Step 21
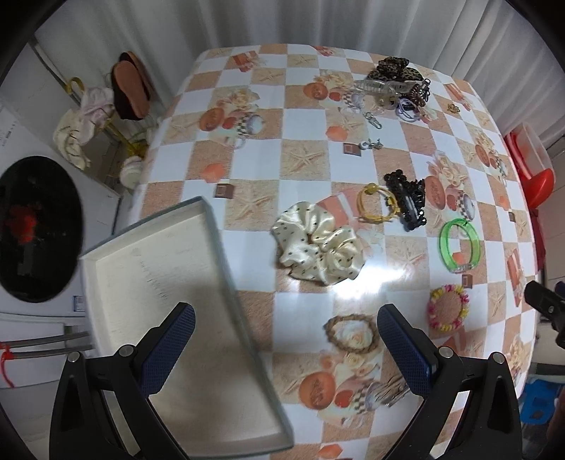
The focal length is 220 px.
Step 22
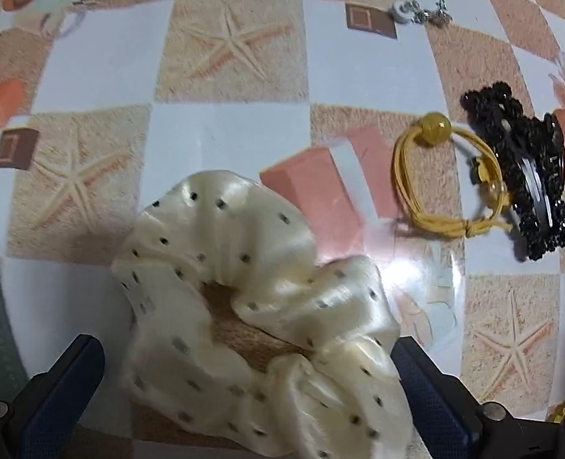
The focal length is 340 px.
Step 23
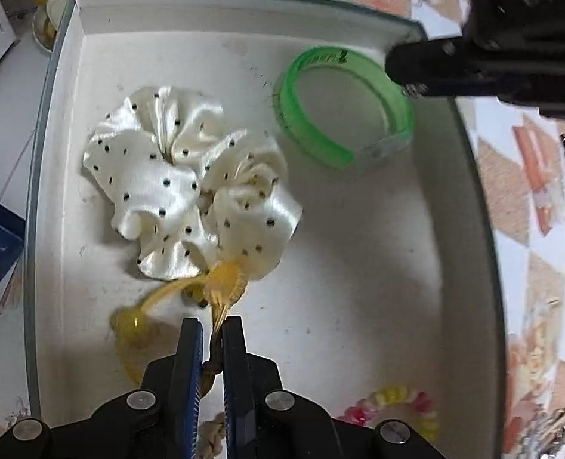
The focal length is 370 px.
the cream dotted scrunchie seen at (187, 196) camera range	5.3 inches
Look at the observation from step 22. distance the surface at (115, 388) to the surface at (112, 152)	3.6 inches
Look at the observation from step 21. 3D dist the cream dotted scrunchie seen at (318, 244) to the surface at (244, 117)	8.8 inches
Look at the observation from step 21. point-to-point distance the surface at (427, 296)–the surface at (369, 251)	3.8 inches
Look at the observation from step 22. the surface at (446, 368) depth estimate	4.6 inches
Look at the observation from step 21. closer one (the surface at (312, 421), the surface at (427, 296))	The surface at (312, 421)
